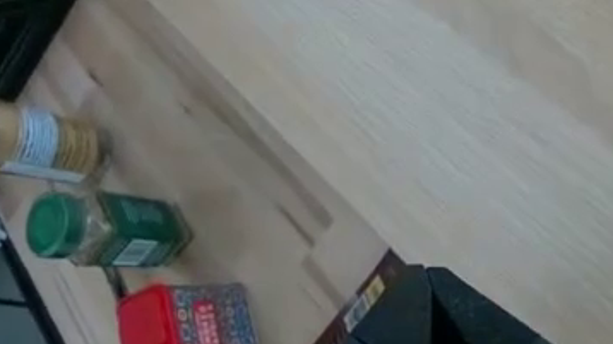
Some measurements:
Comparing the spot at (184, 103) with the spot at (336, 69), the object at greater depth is the spot at (184, 103).
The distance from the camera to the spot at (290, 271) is 16.0 inches.
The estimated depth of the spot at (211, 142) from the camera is 18.6 inches.
